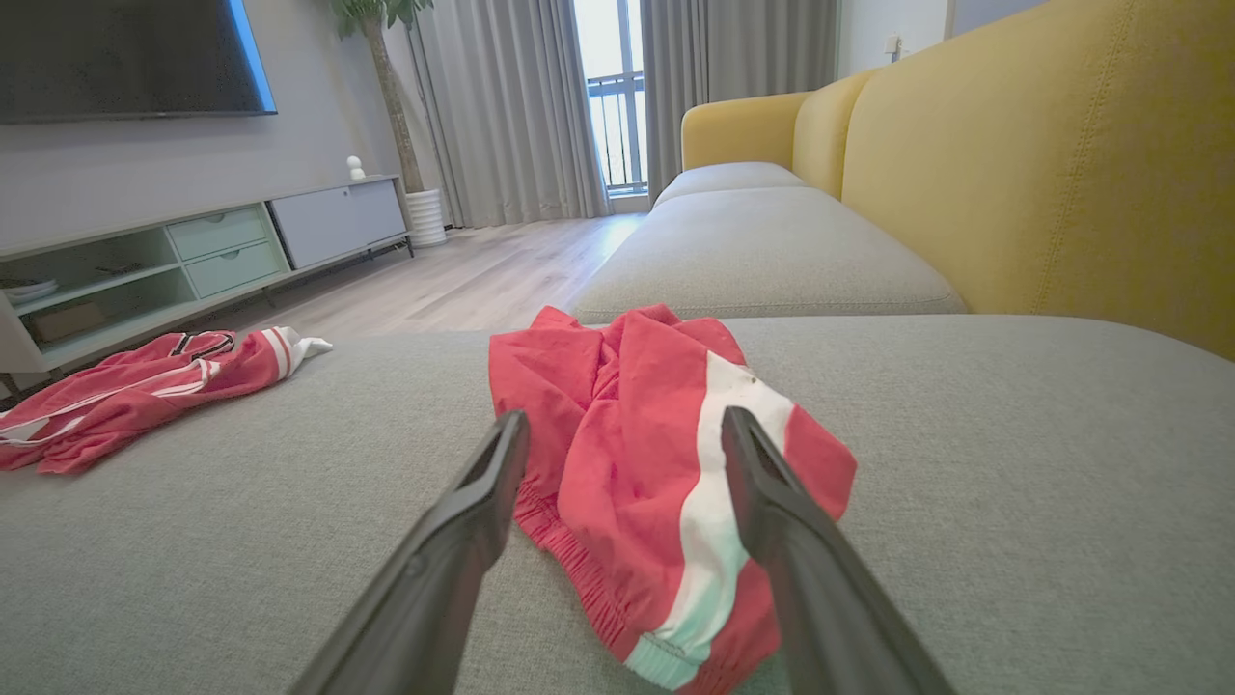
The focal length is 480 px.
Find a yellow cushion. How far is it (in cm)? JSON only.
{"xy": [1039, 148], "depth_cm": 50.8}
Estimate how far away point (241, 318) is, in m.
2.207
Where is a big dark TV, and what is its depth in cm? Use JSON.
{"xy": [104, 59], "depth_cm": 167.3}
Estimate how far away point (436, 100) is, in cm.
365.3
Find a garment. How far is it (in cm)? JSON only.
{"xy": [623, 389], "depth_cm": 23.1}
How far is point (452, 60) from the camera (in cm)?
350.6
